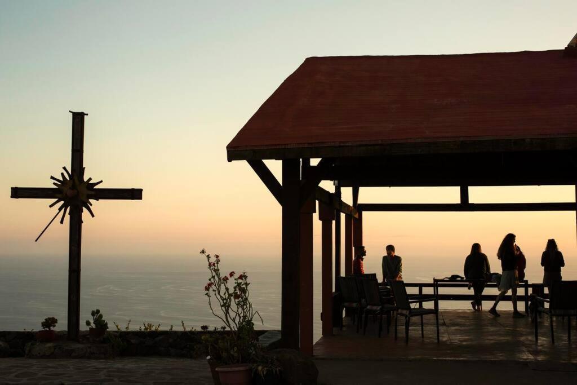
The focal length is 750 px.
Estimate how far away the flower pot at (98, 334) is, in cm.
1067.2
